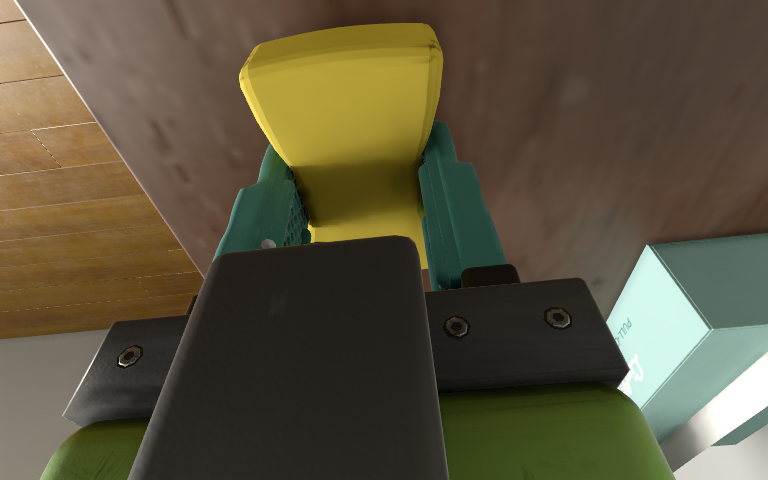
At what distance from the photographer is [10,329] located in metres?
1.654

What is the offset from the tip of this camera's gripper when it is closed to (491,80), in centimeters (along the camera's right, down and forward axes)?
(5.4, -3.5, 0.8)

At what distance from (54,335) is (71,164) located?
101.4 cm

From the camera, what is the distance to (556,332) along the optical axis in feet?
0.218

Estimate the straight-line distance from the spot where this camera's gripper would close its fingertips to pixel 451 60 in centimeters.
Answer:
5.4

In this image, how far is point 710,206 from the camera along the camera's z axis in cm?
21.7

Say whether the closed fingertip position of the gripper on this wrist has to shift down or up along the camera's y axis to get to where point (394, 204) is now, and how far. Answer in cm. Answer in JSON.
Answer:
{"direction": "down", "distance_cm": 1.8}

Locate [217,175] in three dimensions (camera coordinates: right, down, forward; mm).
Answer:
(-82, -32, 191)

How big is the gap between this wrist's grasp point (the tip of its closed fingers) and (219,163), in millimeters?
77

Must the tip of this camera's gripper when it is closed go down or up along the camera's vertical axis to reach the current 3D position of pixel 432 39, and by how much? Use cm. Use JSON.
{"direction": "up", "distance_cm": 2.7}

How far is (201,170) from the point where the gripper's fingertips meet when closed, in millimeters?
87

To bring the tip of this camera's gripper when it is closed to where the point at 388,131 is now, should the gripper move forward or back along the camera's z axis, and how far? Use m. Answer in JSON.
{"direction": "back", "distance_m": 0.032}

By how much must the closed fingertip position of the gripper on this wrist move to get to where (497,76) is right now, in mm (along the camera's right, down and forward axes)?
(56, -37, 7)

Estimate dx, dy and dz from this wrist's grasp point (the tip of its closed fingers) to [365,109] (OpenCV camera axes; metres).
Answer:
(0.003, -0.008, -0.037)

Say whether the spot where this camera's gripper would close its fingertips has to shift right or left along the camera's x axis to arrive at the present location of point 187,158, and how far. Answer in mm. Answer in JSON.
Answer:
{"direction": "left", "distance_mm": 84}

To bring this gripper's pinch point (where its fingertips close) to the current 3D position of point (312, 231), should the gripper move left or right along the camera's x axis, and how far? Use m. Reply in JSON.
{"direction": "left", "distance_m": 0.019}

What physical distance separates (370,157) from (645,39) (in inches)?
4.80

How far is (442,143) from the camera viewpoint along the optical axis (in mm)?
130

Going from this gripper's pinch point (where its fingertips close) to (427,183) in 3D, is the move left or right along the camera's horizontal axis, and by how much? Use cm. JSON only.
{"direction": "right", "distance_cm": 2.2}

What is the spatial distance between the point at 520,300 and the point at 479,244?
0.026 m
